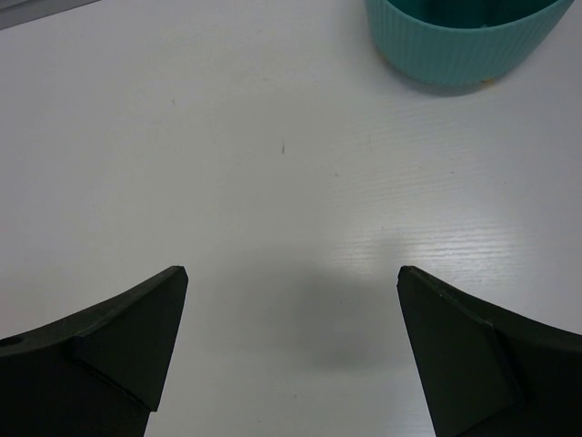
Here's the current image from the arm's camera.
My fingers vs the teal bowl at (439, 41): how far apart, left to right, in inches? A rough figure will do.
Right 4 in
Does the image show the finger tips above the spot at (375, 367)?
Yes
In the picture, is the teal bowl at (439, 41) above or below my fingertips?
Above
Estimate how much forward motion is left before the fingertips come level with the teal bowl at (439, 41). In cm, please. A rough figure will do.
16 cm
